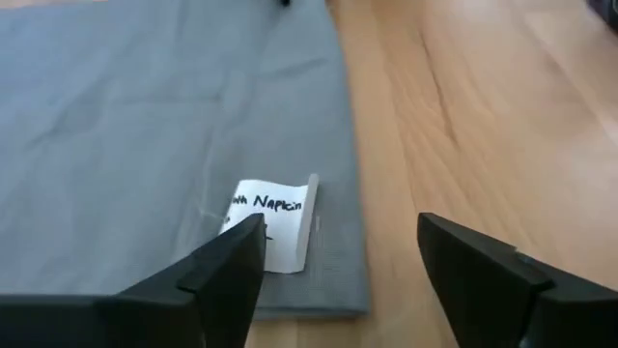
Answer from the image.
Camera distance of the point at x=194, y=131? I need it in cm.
Close to 17.1cm.
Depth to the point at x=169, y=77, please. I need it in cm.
Roughly 19.9cm.
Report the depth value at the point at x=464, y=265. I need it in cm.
Approximately 7.7cm.
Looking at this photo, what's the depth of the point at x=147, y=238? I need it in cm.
About 13.7cm.
